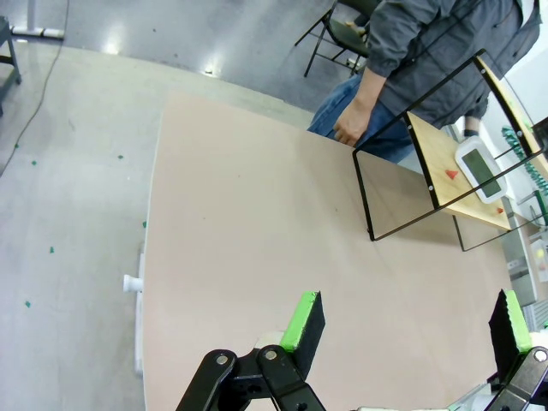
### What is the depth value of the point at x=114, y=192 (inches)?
43.6 in, roughly.

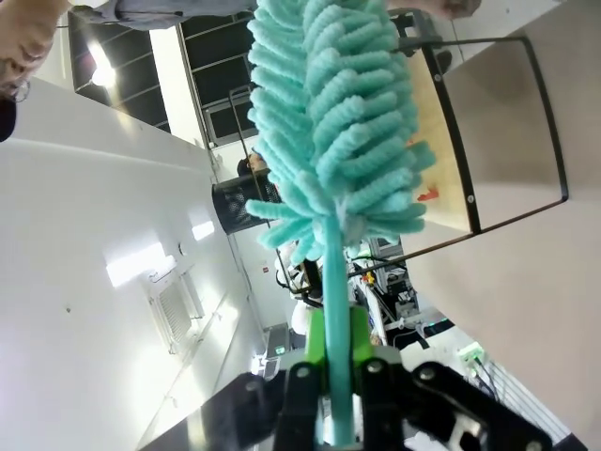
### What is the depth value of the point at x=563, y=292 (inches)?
14.3 in, roughly.

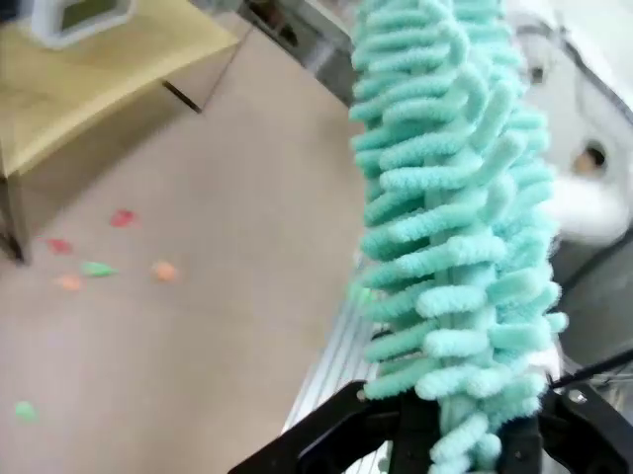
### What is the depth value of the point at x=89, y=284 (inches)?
12.0 in, roughly.

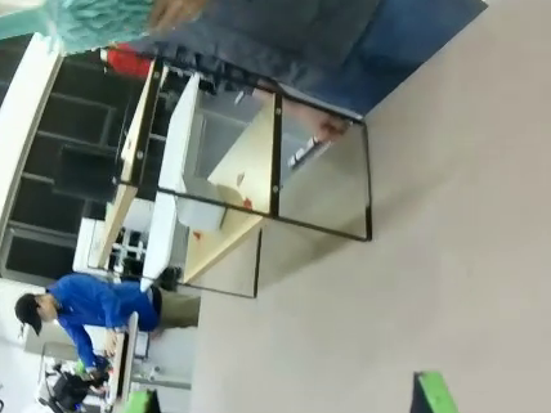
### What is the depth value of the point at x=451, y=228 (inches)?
20.1 in, roughly.

